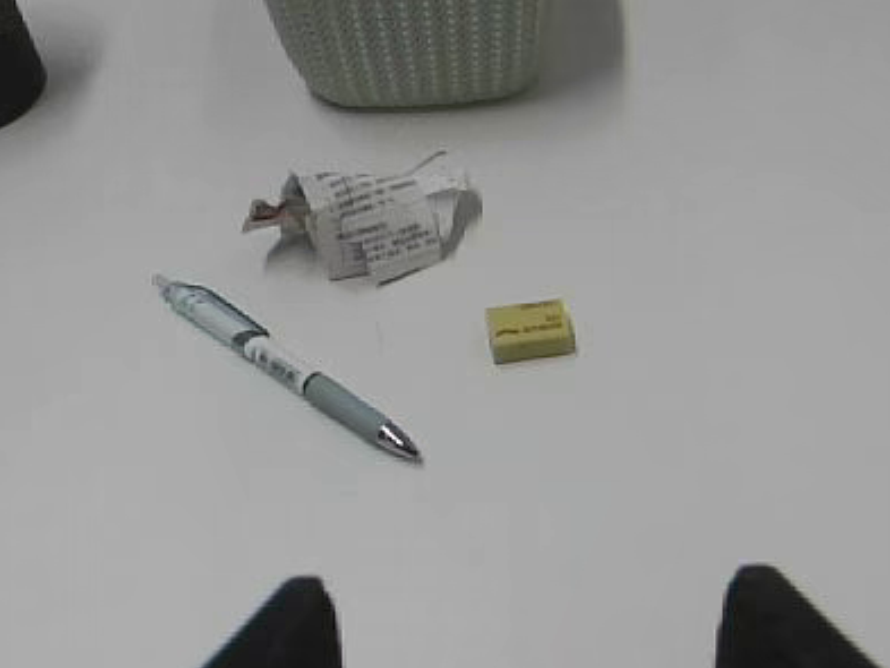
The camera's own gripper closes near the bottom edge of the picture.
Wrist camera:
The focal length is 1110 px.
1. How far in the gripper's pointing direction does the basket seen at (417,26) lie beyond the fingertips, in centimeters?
42.3 cm
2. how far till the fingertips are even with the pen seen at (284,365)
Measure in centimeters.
30.7 cm
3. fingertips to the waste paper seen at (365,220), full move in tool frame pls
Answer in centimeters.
6.1 cm to the left; 3.9 cm down; 35.1 cm forward
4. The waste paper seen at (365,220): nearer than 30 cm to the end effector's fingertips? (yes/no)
no
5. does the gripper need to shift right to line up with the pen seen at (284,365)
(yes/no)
no
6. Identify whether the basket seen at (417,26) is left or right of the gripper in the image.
left
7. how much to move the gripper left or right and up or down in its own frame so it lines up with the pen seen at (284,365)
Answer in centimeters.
9.1 cm to the left; 8.5 cm down
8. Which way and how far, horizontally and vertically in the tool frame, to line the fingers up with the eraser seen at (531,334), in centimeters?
0.5 cm to the right; 7.5 cm down
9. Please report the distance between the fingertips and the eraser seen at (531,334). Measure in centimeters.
32.3 cm
